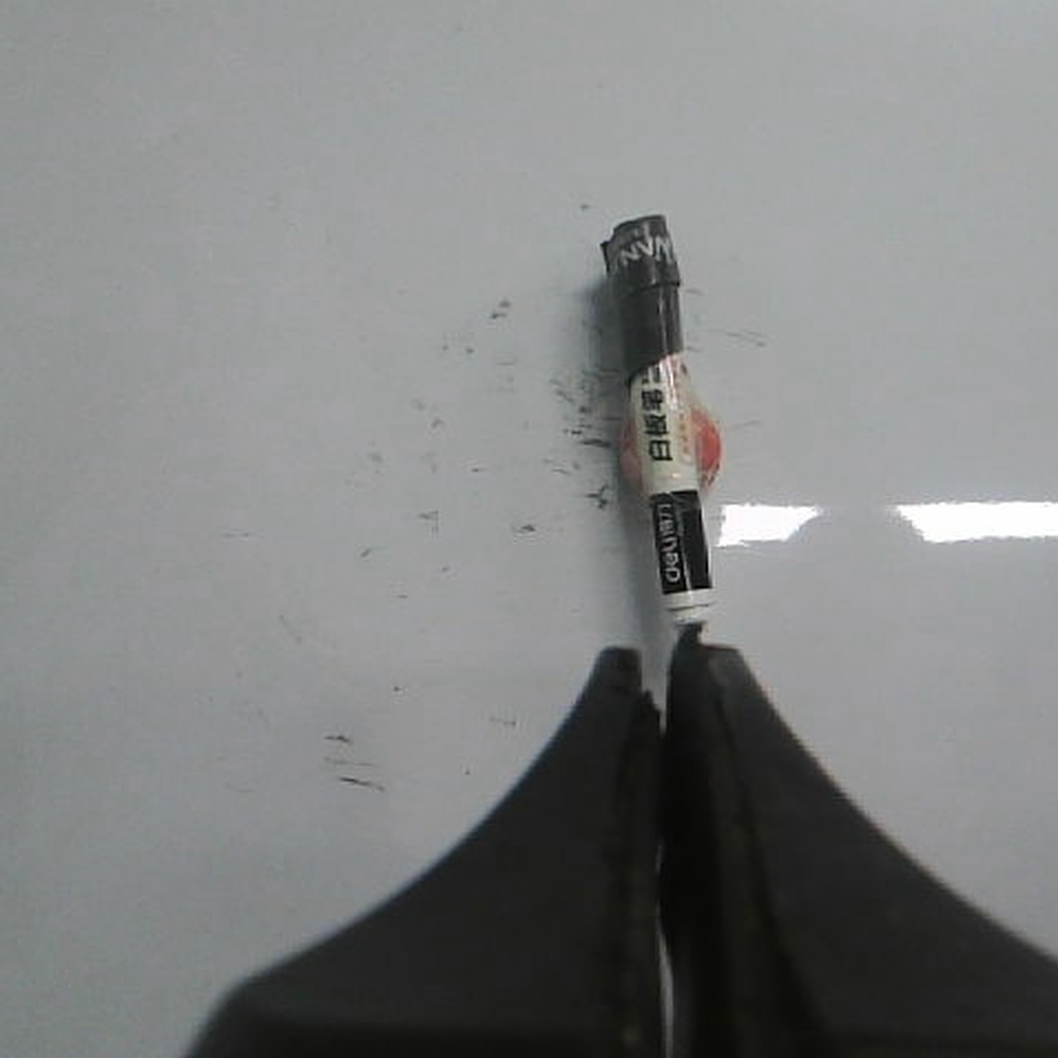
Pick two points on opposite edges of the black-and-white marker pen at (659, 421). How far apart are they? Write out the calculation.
True size ≈ 2.0 cm
Edge pixels: (630, 426), (698, 415)
Size in the image = √((698 - 630)² + (426 - 415)²) = 69 px
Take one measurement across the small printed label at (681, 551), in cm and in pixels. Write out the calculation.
True size ≈ 2.8 cm
Edge pixels: (673, 491), (687, 590)
Size in the image = √((687 - 673)² + (590 - 491)²) = 100 px
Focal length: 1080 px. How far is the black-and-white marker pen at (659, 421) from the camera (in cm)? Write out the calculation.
Distance = focal length · true size / size in the image = 1080 · 2.0 / 69 = 31.3 cm
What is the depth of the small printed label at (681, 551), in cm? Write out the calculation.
Distance = focal length · true size / size in the image = 1080 · 2.8 / 100 = 30.2 cm
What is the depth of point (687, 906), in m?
0.103
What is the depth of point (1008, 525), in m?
0.329
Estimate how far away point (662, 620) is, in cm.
32.4
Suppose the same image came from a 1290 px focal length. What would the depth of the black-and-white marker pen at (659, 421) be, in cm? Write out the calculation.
Distance = focal length · true size / size in the image = 1290 · 2.0 / 69 = 37.4 cm
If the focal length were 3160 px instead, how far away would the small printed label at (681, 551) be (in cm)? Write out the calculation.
Distance = focal length · true size / size in the image = 3160 · 2.8 / 100 = 88.5 cm
